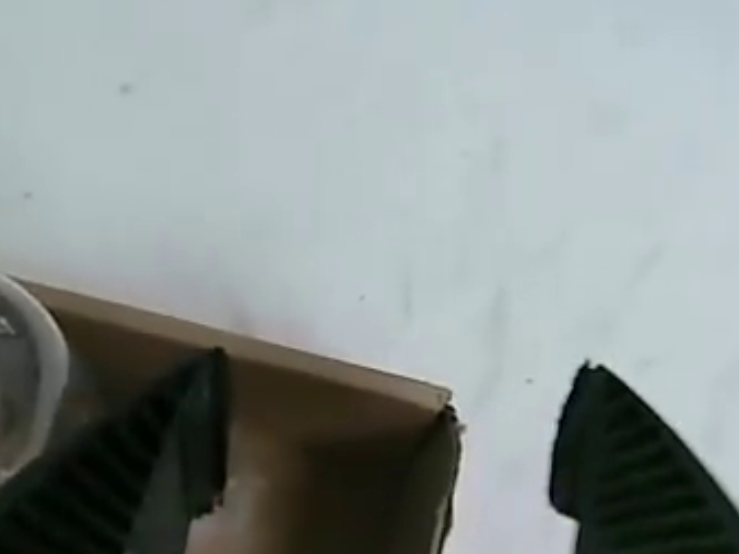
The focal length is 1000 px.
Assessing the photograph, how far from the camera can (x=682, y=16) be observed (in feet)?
0.91

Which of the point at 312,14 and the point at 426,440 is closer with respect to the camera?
the point at 426,440

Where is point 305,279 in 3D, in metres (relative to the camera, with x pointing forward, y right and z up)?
(0.243, -0.016, -0.001)

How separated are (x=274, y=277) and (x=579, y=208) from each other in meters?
0.08

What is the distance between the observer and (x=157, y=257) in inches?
9.52

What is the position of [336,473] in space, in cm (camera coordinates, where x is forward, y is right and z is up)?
(22.6, -0.7, -4.4)

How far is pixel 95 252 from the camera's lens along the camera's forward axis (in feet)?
0.79

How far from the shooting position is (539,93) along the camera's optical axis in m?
0.27

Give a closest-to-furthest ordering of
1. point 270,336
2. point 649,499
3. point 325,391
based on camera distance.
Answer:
1. point 649,499
2. point 325,391
3. point 270,336

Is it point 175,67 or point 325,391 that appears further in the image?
point 175,67

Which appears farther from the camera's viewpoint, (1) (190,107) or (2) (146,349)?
(1) (190,107)

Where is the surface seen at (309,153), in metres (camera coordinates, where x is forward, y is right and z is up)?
(0.256, -0.015, 0.032)

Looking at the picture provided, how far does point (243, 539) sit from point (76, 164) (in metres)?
0.10

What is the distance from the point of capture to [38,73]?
258 millimetres

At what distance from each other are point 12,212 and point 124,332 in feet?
0.26

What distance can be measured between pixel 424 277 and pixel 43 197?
0.10 meters

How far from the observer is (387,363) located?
0.24 metres

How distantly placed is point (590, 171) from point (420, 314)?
5.9cm

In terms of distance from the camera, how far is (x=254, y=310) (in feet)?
0.78

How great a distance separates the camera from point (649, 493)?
0.11 m

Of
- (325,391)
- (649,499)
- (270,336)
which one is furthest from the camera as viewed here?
(270,336)

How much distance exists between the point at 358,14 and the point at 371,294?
0.08m

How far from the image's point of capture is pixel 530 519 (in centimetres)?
22.7
